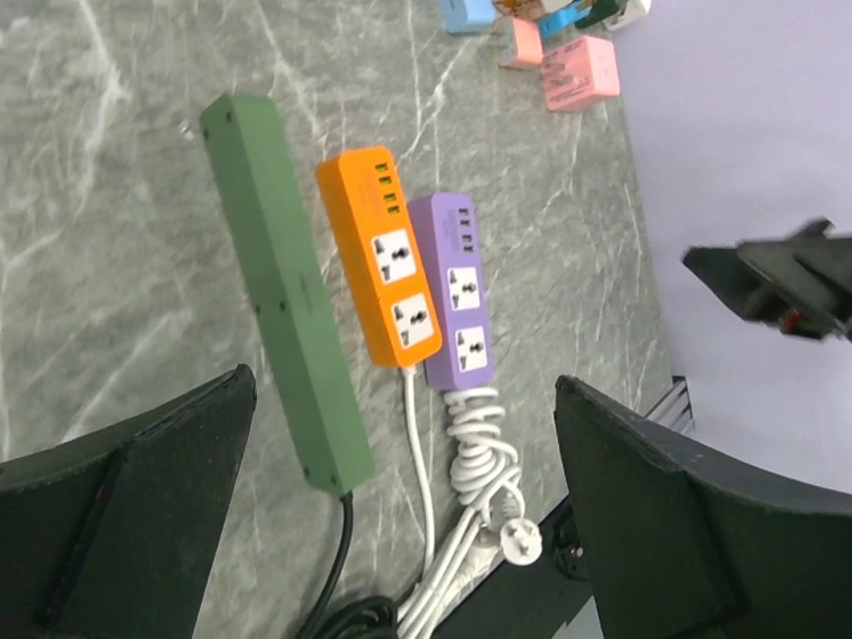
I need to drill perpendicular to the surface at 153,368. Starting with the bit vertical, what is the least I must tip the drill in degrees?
0 deg

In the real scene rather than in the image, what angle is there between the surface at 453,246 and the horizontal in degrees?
3 deg

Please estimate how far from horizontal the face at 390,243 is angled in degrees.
1 deg

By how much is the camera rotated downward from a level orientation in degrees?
47 deg

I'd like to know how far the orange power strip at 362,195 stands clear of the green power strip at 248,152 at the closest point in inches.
2 in

